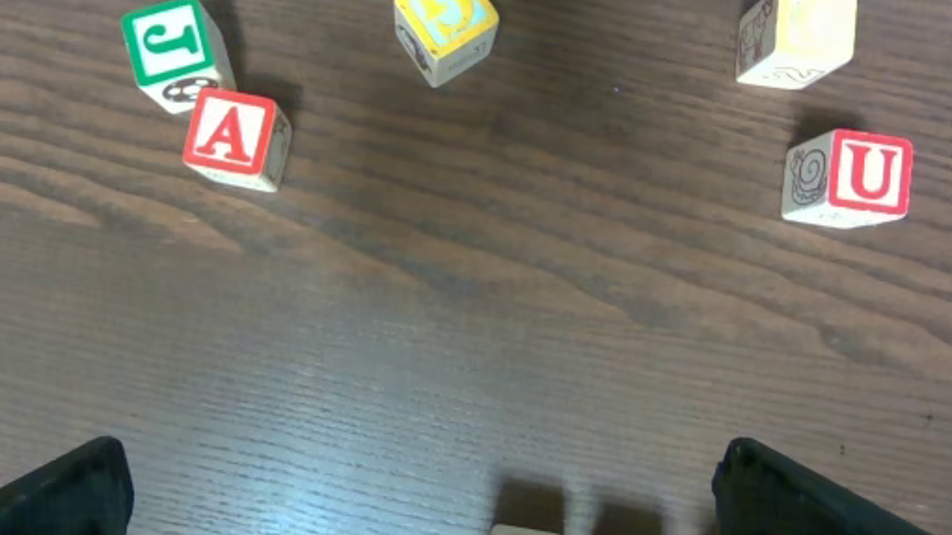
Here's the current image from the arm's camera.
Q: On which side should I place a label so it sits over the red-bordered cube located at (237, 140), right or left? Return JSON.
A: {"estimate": "left"}
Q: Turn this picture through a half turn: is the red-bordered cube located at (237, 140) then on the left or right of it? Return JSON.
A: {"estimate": "right"}
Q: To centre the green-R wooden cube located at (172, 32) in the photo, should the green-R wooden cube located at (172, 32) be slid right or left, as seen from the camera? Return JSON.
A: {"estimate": "right"}
